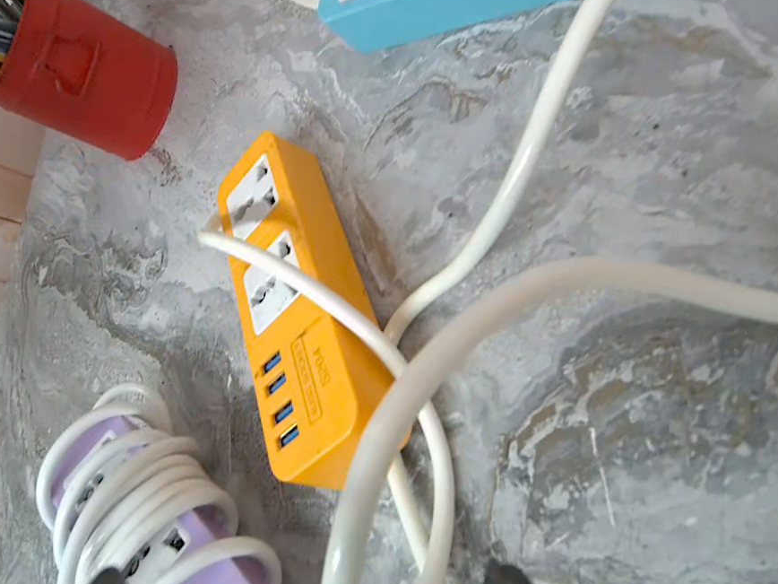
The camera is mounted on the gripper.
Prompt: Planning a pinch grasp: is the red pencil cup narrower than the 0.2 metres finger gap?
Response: yes

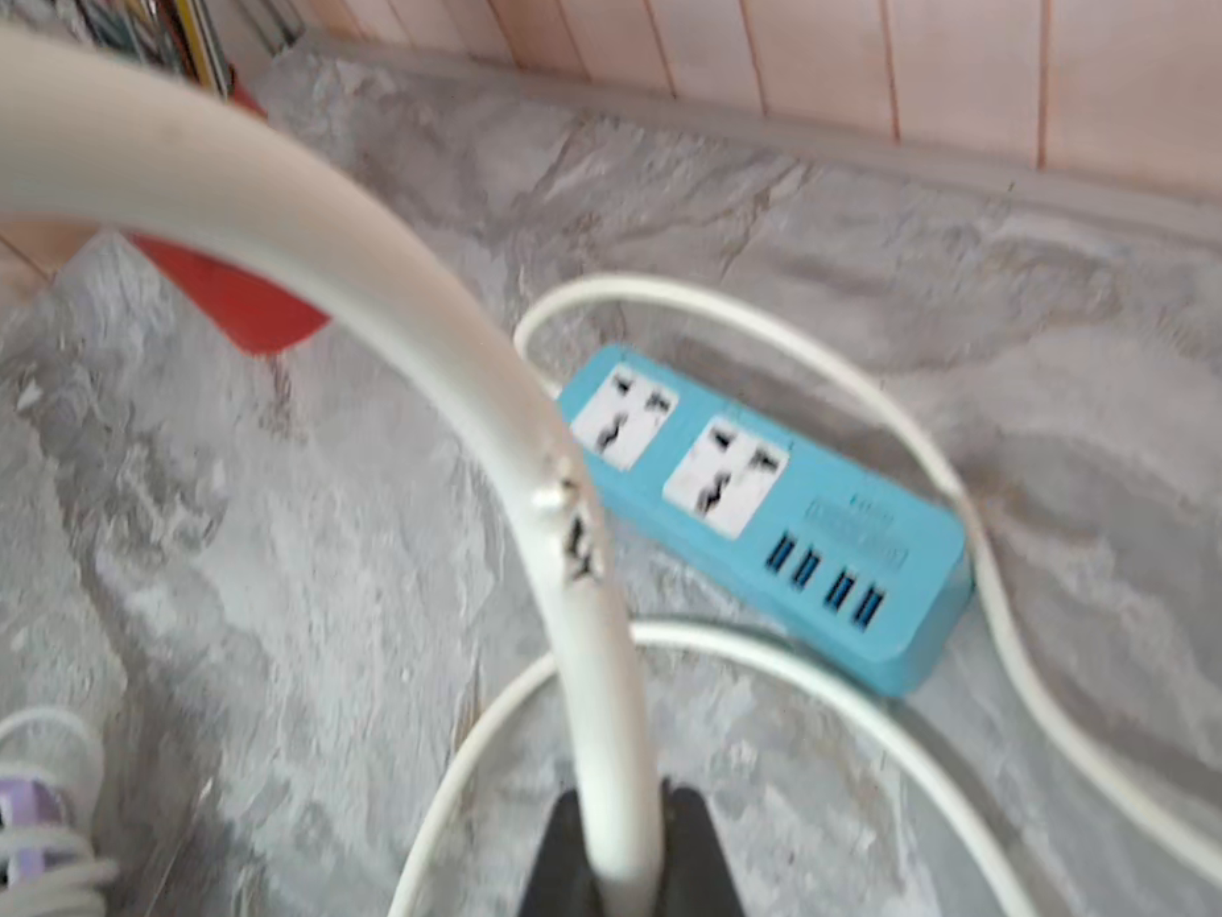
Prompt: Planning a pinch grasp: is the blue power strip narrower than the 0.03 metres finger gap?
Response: no

